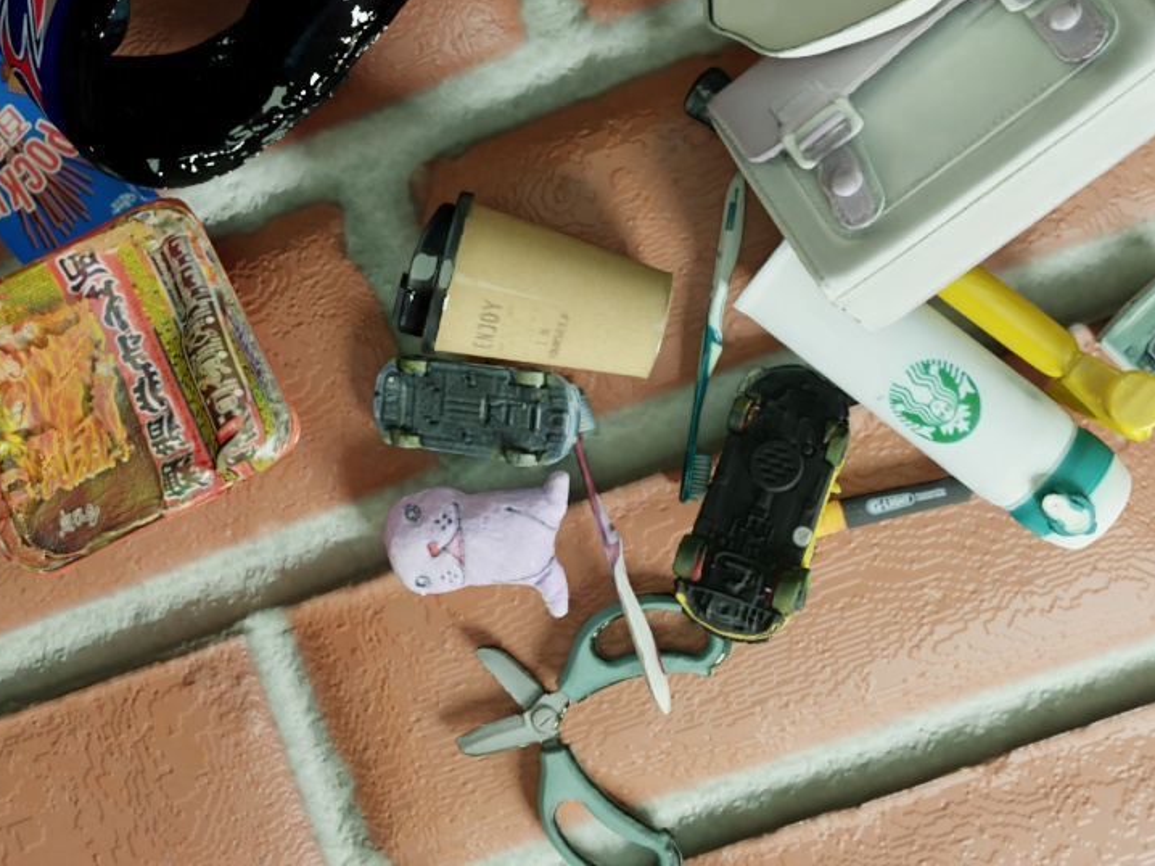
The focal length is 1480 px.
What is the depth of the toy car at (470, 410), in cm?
83.7
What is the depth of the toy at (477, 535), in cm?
83.5
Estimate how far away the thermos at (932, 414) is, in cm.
79.3
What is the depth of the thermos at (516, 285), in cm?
81.3
